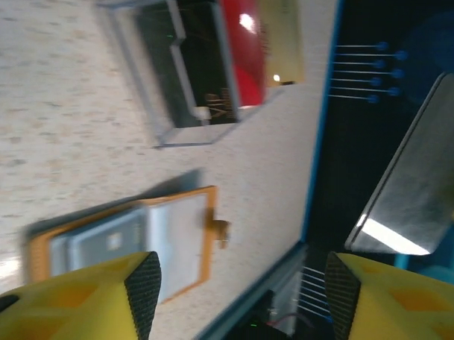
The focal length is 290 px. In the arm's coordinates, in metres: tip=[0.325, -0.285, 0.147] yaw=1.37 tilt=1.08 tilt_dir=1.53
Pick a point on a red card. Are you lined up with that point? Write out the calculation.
Red card: at (241, 45)
Where the gripper would land if lowered straight down: (26, 184)
Error right in the picture ≈ 0.130 m
Error up in the picture ≈ 0.074 m
Picture right, in the arm's axes = (cos(yaw), sin(yaw)) = (cos(1.37), sin(1.37)) = (0.199, 0.980)
Picture up, in the arm's axes = (-sin(yaw), cos(yaw)) = (-0.980, 0.199)
Move = error right · picture right + error up · picture up = 0.130 · (0.199, 0.980) + 0.074 · (-0.980, 0.199) = (-0.047, 0.142) m
New position = tip + move = (0.325, -0.285) + (-0.047, 0.142) = (0.278, -0.143) m
Length of the move = √((-0.047)² + 0.142²) = 0.150 m
Lined up (within 0.02 m)? 0.150 ≥ 0.02, so no
